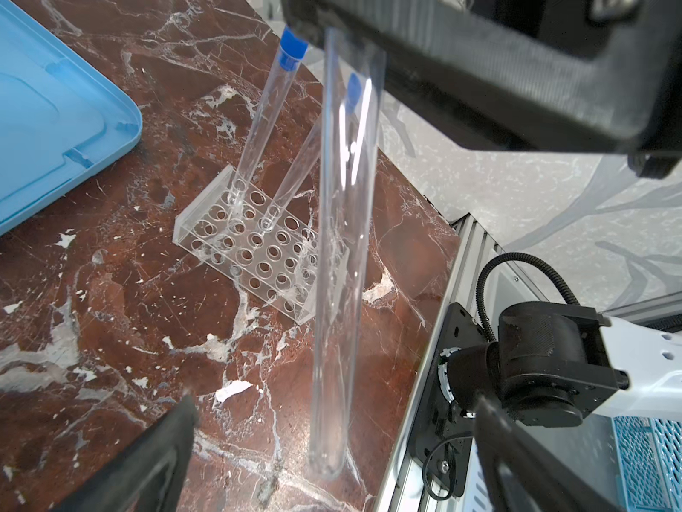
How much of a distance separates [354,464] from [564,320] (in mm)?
212

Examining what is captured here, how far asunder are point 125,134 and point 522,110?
30.9 centimetres

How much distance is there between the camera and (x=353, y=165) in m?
0.075

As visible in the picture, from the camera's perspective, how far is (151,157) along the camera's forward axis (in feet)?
0.859

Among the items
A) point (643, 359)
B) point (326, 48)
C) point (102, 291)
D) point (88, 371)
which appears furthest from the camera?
point (643, 359)

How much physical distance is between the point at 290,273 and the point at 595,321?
26.7 centimetres

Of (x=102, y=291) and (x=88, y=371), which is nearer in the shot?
(x=88, y=371)

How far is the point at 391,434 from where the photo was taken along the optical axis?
0.917ft

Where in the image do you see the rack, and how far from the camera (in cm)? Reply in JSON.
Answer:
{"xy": [263, 248], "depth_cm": 28.4}

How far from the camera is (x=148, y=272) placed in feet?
0.728

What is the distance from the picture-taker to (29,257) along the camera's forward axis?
18.7 centimetres

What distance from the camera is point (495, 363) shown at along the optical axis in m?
0.290

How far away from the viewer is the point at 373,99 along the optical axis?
0.070 meters

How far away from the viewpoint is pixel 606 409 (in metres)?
0.227

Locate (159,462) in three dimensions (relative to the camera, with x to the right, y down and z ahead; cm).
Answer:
(-4.9, 5.2, 7.6)

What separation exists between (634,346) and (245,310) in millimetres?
312

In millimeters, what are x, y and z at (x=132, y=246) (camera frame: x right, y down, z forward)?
(-166, -7, 223)

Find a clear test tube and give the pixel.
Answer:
(342, 243)

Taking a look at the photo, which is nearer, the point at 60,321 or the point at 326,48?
the point at 326,48
